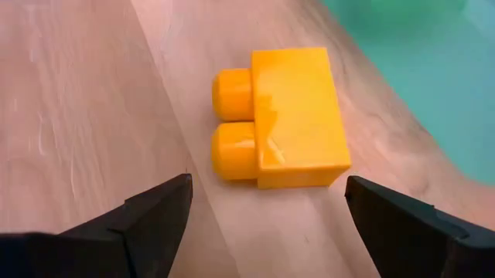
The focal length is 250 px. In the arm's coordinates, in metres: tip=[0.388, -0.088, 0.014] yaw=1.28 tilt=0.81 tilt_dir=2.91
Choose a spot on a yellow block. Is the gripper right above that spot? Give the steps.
Yellow block: at (282, 116)
Going straight down, the gripper lands at: (273, 181)
Gap right in the image ≈ 0.005 m
Gap up in the image ≈ 0.028 m
Image right, in the arm's axes = (cos(yaw), sin(yaw)) = (cos(1.28), sin(1.28)) = (0.287, 0.958)
Image up, in the arm's axes = (-sin(yaw), cos(yaw)) = (-0.958, 0.287)
Move = gap right × image right + gap up × image up = 0.005 × (0.287, 0.958) + 0.028 × (-0.958, 0.287) = (-0.025, 0.013) m
Target = tip + move = (0.388, -0.088) + (-0.025, 0.013) = (0.363, -0.075) m
Distance to move = √((-0.025)² + 0.013²) = 0.028 m
Lined up (within 0.02 m)? 0.028 ≥ 0.02, so no
